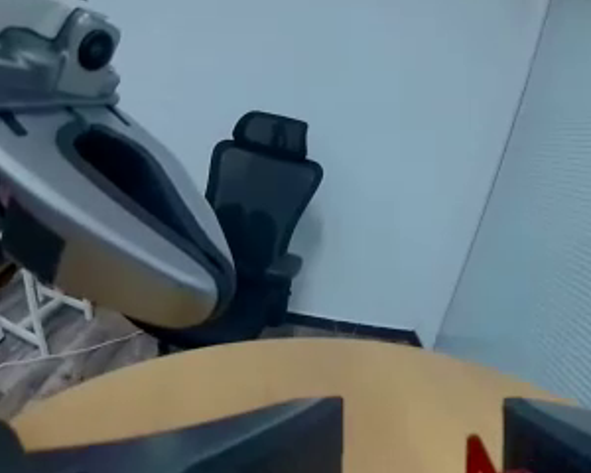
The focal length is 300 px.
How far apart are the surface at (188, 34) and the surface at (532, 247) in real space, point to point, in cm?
Around 186 centimeters.
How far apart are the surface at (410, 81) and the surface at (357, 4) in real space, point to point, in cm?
Around 48 centimeters.
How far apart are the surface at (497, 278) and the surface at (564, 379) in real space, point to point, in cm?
Around 53 centimeters.
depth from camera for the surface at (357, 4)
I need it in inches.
Roughly 50 inches from the viewpoint.
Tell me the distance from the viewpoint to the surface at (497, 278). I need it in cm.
It's 101 centimeters away.
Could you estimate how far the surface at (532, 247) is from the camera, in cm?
That's 83 centimeters.
